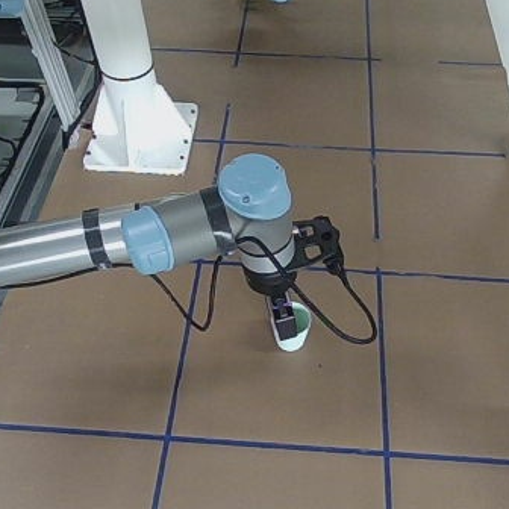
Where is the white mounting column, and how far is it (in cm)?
(134, 124), 136.0 cm
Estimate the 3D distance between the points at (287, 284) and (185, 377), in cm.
42.8
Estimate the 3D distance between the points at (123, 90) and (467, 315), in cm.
92.2
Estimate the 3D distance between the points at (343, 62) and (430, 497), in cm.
126.7
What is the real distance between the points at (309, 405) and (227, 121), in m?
0.843
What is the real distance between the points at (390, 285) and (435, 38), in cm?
99.3
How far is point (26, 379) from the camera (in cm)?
109.0
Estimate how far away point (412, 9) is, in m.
1.872
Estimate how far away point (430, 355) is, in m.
1.122
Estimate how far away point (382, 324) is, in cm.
115.5
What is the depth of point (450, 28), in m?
1.804
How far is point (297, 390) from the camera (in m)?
1.076
